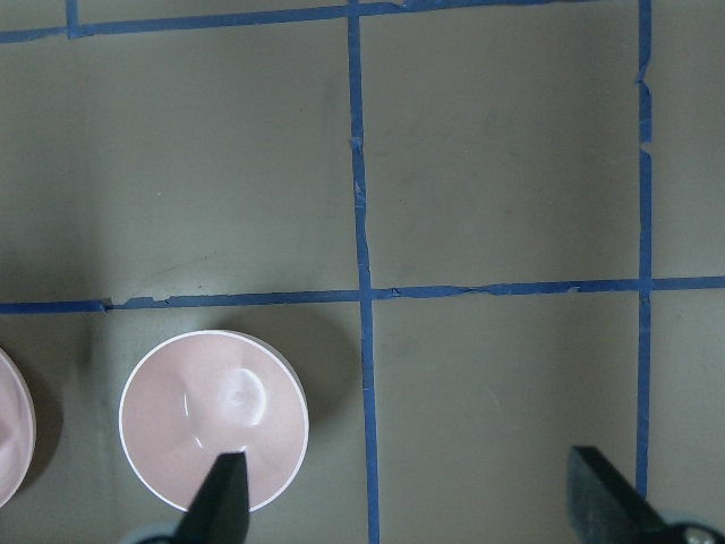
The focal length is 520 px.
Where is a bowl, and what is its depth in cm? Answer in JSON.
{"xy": [210, 393], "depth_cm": 46.7}
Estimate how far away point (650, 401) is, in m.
0.447
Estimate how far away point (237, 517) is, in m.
0.135
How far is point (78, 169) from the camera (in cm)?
45.4
